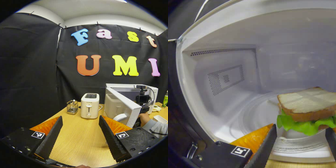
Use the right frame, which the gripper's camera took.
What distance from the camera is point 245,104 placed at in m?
0.298

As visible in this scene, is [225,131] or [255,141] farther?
[225,131]

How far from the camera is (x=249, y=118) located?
0.234 metres

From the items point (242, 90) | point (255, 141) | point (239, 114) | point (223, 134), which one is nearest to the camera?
point (255, 141)

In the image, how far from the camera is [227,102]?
258 millimetres

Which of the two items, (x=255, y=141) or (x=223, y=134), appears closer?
(x=255, y=141)

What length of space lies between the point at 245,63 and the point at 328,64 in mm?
276

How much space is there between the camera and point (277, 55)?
34.1cm

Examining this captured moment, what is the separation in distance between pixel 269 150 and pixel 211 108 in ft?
0.518

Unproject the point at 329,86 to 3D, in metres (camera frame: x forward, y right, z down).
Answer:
(0.293, 0.273, 0.012)

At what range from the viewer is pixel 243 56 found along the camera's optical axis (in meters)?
0.315

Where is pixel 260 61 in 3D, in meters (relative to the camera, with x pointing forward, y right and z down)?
(0.369, 0.026, -0.090)

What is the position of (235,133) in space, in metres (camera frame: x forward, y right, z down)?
(0.187, -0.044, 0.108)

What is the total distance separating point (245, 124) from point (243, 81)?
0.491ft

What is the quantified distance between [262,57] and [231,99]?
0.197m

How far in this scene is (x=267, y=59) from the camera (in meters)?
0.360

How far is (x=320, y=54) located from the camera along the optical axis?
0.891ft

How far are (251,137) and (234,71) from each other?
21.1 cm

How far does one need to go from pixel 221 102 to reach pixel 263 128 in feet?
0.461

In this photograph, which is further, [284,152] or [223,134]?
[223,134]

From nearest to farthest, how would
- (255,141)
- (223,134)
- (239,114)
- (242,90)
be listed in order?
(255,141), (223,134), (239,114), (242,90)

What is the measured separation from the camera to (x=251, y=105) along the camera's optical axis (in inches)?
11.40

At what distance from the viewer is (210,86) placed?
0.707ft
